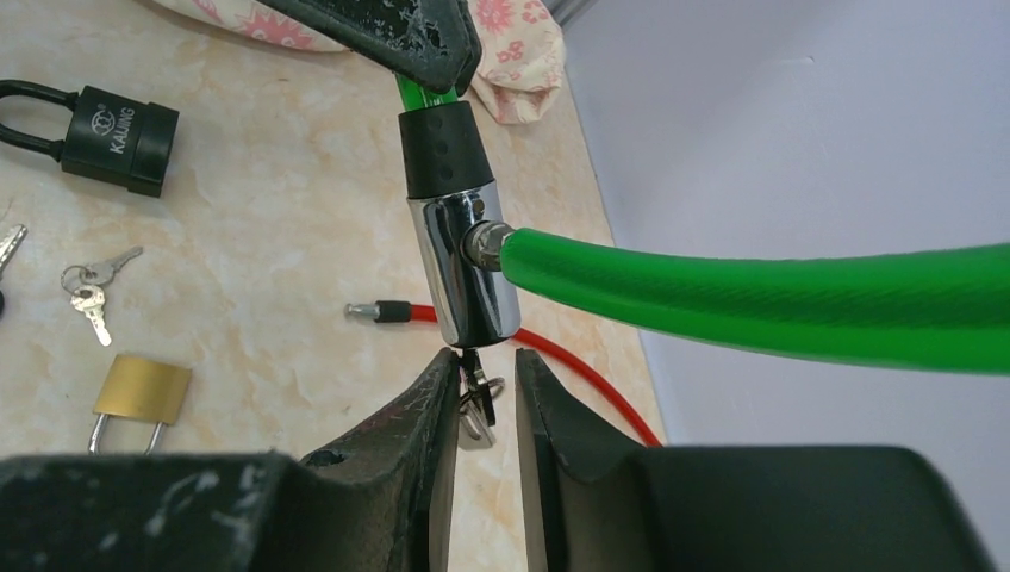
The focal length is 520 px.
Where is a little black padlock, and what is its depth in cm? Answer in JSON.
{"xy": [113, 149], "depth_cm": 29.0}
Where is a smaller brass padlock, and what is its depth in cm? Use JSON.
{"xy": [142, 396], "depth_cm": 27.0}
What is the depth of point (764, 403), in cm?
53.0
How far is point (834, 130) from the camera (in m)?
0.488
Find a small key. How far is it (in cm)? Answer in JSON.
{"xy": [89, 294], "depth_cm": 28.0}
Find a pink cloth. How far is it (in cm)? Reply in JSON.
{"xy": [521, 70], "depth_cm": 51.9}
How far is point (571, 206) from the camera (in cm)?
60.2
